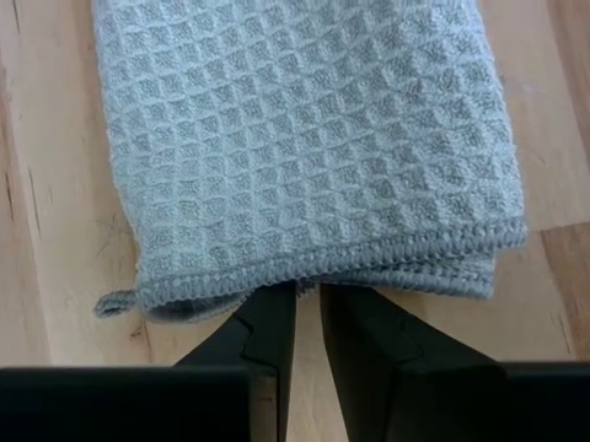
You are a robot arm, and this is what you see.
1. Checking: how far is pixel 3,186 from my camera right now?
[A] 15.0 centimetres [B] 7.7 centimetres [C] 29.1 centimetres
A
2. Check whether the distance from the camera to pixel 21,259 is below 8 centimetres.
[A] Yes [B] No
B
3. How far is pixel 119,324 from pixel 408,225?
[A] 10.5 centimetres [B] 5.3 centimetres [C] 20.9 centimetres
A
